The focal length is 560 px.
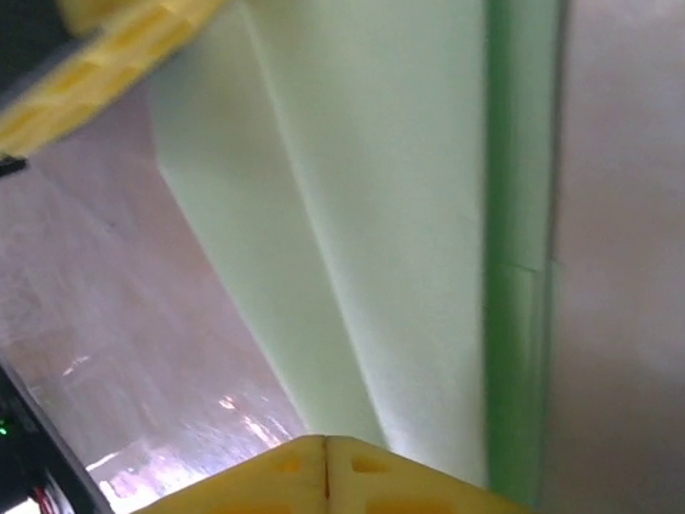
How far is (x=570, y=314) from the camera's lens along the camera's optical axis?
73mm

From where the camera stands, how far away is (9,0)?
6.2 centimetres

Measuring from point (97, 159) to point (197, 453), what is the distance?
0.321 ft

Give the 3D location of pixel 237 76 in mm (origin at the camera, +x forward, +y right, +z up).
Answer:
(106, -20, 34)

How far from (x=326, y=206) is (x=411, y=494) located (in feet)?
0.16

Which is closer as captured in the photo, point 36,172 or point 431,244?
point 431,244

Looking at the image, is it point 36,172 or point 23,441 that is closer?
point 36,172

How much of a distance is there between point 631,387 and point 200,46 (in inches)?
3.78

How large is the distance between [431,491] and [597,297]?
3.2 centimetres

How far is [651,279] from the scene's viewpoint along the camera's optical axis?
64mm

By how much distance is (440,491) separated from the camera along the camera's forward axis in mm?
72

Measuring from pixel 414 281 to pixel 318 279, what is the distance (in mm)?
23

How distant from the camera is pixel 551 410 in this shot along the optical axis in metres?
0.08

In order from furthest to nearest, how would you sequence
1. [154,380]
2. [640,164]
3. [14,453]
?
[14,453] → [154,380] → [640,164]

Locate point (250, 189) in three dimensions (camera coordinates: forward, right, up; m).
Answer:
(0.114, -0.019, 0.014)

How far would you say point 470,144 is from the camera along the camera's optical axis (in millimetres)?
75

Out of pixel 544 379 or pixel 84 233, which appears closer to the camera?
pixel 544 379

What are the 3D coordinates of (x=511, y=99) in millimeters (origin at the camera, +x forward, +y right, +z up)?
(69, 21, 19)

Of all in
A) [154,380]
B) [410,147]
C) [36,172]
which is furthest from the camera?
[36,172]

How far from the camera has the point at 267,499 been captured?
0.07 metres

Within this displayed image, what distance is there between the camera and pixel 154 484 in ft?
0.73

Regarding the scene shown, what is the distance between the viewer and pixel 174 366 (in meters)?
0.17

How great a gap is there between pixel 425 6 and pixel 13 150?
2.72 inches
